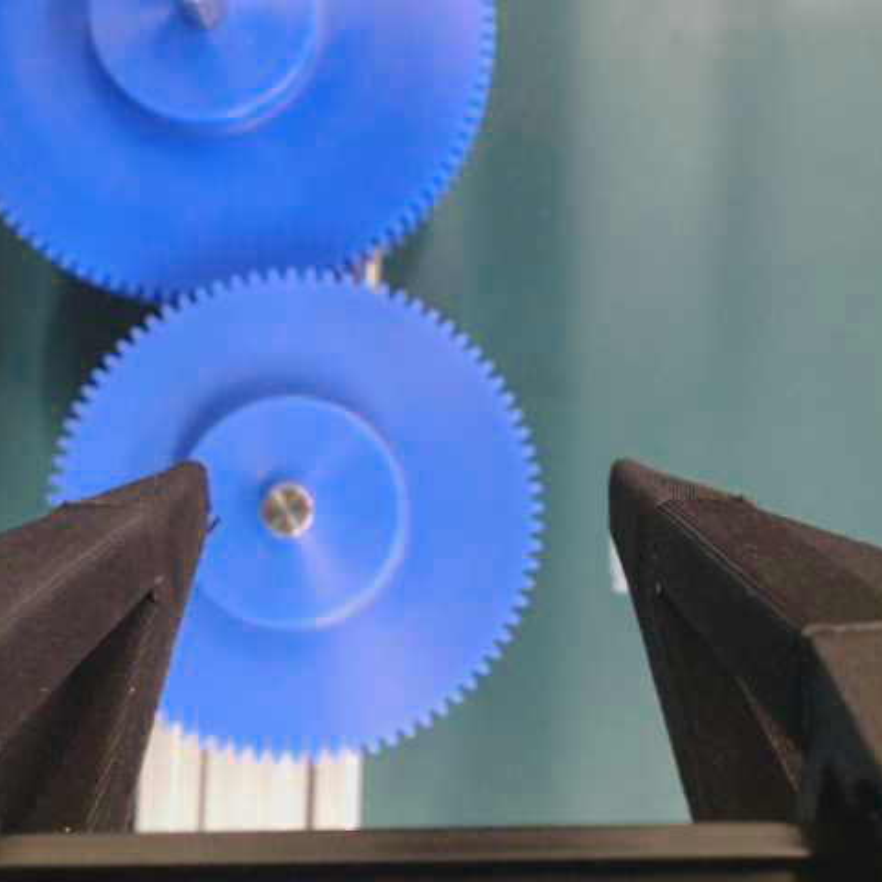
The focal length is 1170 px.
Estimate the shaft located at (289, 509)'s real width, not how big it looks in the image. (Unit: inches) 0.5 inches
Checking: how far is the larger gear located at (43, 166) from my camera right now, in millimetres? 310 millimetres
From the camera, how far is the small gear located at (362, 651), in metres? 0.283 metres
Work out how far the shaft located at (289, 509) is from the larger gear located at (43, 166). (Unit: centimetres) 11.9 centimetres
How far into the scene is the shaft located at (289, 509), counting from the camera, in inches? 10.8 inches
